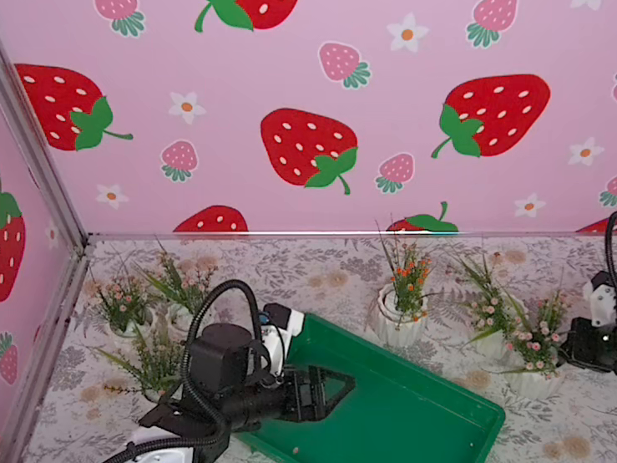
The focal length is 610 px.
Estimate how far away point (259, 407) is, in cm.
72.8
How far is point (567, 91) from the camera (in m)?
1.036
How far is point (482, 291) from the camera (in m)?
1.036
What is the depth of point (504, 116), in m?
1.078
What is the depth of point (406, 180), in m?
1.174
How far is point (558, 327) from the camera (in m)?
0.967
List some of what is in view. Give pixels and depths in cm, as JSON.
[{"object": "orange gypsophila pot", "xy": [402, 306], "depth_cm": 104.3}]
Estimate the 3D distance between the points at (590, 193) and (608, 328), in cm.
45.0
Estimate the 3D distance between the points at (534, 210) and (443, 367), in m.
0.414
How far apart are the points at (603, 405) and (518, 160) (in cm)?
46.3
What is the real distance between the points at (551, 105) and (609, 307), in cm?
38.0
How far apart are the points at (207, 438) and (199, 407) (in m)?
0.036
